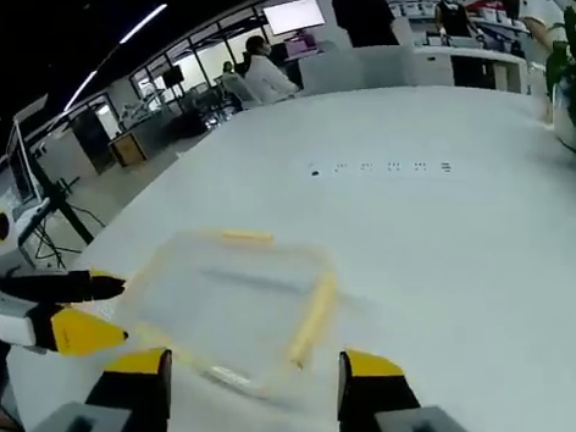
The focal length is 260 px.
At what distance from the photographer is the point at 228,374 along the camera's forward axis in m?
0.186

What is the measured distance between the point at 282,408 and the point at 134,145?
4.933 metres

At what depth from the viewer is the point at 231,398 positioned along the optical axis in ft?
0.546

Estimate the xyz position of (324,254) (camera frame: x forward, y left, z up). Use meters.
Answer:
(0.272, -0.039, -0.041)

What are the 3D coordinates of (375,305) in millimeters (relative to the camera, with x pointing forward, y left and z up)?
(206, -78, -76)

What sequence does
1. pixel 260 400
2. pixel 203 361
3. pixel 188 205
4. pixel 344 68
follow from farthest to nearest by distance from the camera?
pixel 344 68 > pixel 188 205 > pixel 203 361 > pixel 260 400

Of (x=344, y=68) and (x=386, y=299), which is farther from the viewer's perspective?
(x=344, y=68)

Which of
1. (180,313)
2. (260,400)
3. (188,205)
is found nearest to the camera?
(260,400)

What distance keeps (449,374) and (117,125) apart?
19.849 ft

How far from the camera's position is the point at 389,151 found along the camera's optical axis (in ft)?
1.343

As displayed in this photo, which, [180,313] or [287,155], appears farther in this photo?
[287,155]

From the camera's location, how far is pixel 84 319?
0.363 ft

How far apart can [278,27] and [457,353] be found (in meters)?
2.945

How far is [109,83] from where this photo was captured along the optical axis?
424.6 centimetres

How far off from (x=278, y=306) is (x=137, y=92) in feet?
20.593

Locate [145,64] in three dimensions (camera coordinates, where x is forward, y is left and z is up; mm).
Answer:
(4395, 3032, 3514)

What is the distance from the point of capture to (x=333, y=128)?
0.565 metres

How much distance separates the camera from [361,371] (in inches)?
3.34

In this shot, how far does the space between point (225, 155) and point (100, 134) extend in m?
5.764

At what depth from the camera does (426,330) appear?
6.75 inches

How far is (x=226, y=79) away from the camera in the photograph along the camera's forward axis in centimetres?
197.4

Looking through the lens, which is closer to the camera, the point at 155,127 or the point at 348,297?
the point at 348,297

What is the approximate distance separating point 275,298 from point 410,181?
9.51 inches
